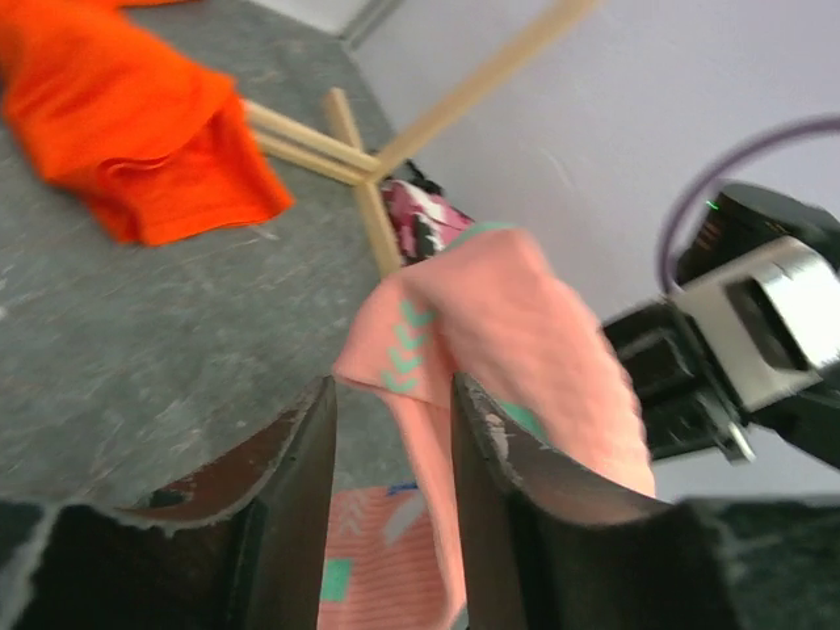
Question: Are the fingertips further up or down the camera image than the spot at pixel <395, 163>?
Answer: down

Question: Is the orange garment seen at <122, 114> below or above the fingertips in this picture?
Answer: above

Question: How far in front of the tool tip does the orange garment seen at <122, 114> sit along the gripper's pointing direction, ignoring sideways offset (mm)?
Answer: 283

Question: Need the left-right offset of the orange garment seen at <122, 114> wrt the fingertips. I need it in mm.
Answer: 191 left

